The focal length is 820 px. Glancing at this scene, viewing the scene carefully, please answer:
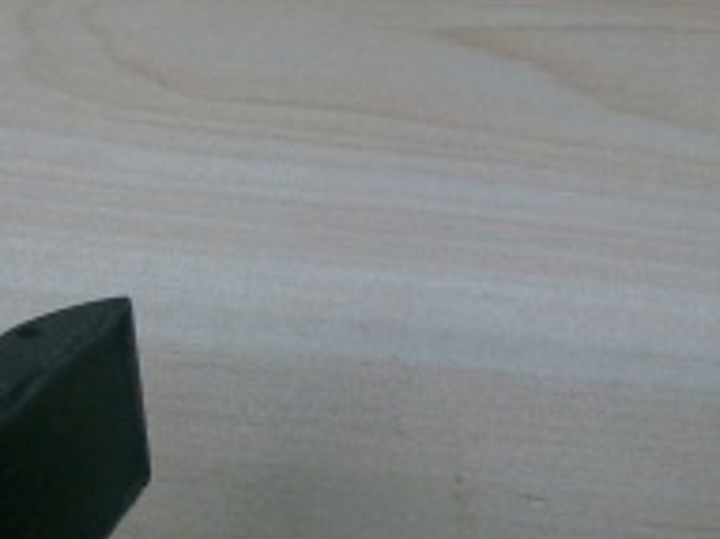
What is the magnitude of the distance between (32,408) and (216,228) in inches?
2.77

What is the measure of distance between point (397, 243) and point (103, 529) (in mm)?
66

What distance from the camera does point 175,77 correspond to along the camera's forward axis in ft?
0.52

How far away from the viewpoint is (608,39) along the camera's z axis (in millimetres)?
152

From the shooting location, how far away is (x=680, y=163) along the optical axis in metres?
0.13

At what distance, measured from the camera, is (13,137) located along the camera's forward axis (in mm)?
153

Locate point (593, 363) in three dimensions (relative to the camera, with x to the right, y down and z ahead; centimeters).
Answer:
(3.5, 1.4, 11.7)

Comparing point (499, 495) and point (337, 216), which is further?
point (337, 216)

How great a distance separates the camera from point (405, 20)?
0.16m

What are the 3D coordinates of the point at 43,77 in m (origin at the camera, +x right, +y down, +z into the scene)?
(-0.058, -0.036, 0.161)

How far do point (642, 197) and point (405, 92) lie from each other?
4.7cm

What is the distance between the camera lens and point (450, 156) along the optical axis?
0.14 meters

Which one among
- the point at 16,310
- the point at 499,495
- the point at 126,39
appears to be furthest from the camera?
the point at 126,39

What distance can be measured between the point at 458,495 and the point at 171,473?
1.55 inches

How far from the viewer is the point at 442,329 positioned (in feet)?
0.40

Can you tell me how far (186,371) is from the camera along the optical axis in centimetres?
12.5

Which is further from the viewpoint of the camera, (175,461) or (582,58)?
(582,58)

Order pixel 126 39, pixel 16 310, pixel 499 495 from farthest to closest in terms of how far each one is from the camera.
pixel 126 39 → pixel 16 310 → pixel 499 495

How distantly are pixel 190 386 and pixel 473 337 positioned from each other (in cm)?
4.2

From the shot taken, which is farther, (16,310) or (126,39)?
(126,39)

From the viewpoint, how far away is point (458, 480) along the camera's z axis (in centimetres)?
11.1

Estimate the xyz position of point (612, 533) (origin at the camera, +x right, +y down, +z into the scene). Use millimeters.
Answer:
(33, 35, 104)
